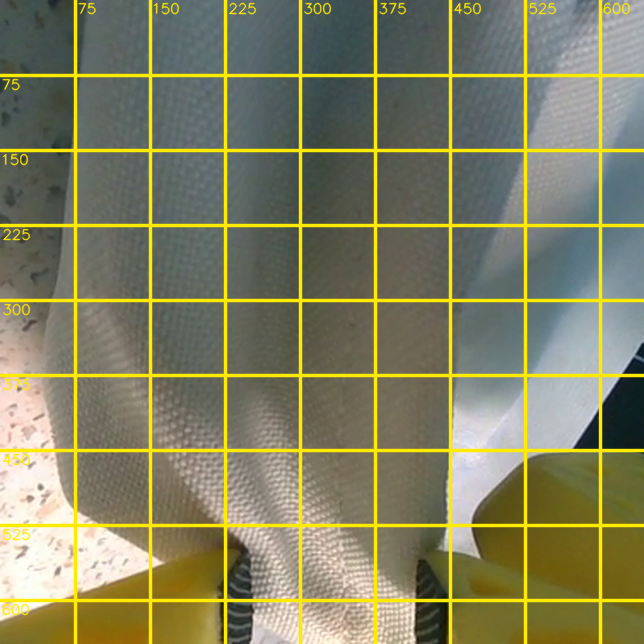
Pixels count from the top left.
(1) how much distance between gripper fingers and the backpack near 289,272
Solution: Around 0.044 m, I'd say.
